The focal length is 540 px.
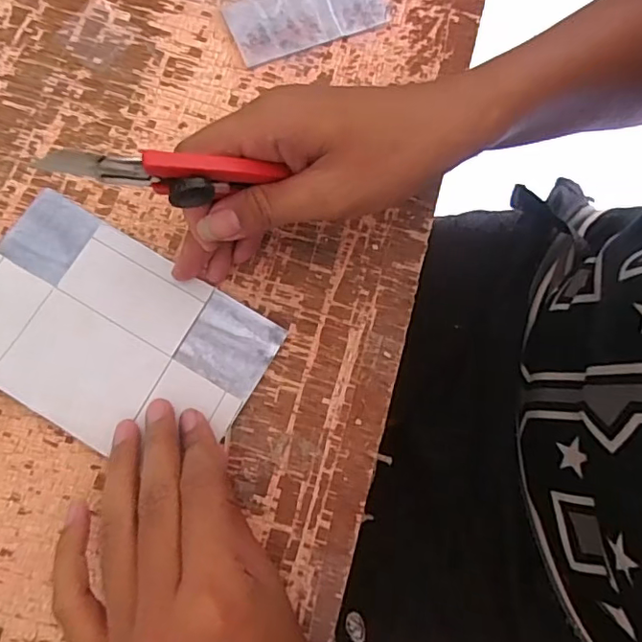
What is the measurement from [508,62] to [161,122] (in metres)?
0.21

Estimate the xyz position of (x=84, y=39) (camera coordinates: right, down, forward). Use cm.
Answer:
(-15.9, -18.9, 33.0)

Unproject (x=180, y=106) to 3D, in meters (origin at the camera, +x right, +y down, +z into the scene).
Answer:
(-0.091, -0.139, 0.328)

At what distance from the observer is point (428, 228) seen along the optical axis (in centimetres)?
33.3

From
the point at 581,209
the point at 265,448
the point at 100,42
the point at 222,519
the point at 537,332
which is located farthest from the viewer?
the point at 581,209

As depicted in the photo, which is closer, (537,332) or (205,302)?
(205,302)

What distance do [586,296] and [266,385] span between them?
22.2 cm

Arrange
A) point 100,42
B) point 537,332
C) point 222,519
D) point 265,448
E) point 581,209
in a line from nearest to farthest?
point 222,519 → point 265,448 → point 100,42 → point 537,332 → point 581,209

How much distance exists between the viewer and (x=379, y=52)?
13.81 inches

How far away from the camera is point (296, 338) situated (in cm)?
31.1

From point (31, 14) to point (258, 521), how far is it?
354mm

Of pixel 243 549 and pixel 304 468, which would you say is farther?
pixel 304 468

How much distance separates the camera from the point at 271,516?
0.29 meters

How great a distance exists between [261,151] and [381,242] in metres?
0.11

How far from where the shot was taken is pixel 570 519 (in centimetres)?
37.9

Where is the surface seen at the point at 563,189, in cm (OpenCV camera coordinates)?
(22.1, -12.3, 50.4)

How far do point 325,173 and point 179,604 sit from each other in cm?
18.5

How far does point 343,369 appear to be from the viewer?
0.31 m

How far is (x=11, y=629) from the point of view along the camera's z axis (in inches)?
10.58

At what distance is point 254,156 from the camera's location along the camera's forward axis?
25.1cm

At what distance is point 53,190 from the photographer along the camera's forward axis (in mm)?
309

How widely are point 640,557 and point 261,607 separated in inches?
7.84

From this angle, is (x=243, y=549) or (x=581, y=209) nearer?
(x=243, y=549)
